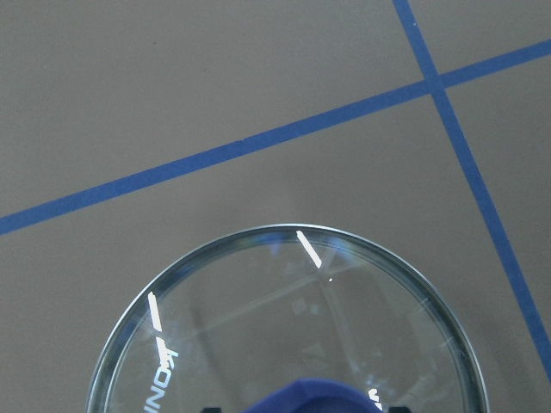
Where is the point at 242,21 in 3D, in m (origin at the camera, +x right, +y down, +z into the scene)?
(-0.022, -0.123, 0.261)

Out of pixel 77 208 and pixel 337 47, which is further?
pixel 337 47

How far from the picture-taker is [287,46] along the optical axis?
0.856 feet

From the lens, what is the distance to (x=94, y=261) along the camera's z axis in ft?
0.786

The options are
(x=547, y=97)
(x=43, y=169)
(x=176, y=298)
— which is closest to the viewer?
(x=176, y=298)

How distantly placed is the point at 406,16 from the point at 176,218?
0.202 metres

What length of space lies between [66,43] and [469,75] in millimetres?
262

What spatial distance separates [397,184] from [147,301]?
16.4 cm

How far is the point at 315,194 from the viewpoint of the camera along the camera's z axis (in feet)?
0.823

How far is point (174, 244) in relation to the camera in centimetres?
24.3

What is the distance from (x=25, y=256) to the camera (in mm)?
238

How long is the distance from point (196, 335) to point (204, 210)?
74 mm

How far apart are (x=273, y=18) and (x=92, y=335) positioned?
228 mm

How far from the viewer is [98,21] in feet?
0.839

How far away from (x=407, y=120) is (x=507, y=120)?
0.067 meters

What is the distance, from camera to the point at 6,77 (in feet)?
0.816

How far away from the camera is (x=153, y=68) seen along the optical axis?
10.02 inches

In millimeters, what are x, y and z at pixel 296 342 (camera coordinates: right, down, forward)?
(12, 77, 228)

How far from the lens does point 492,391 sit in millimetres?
243

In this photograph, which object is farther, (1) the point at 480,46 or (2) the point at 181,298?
(1) the point at 480,46

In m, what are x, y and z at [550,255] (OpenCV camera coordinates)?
(0.176, 0.030, 0.254)

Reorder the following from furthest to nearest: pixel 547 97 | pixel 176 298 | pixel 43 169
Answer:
pixel 547 97 > pixel 43 169 > pixel 176 298

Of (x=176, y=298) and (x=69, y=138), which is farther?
(x=69, y=138)
